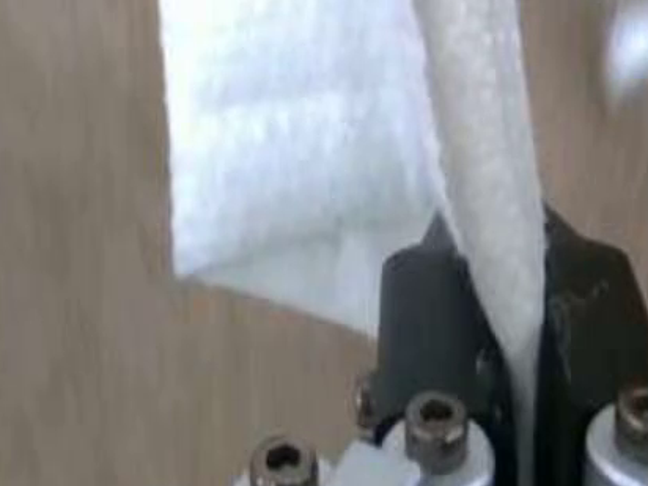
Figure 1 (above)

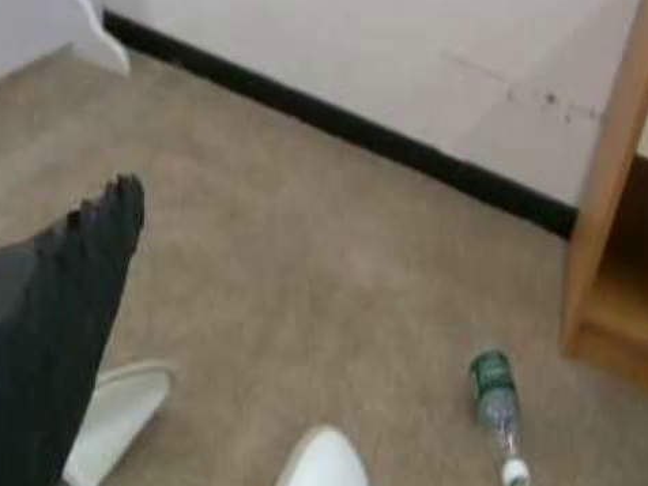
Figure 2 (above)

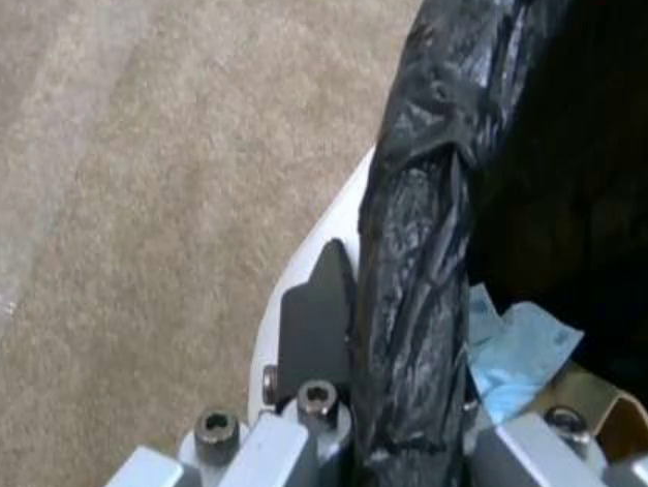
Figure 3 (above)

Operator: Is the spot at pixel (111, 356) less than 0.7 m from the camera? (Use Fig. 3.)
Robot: yes
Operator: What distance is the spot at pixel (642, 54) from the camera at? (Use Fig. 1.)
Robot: The camera is 0.350 m from the spot at pixel (642, 54).
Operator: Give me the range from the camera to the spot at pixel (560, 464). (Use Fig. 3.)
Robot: Somewhere near 0.078 m.
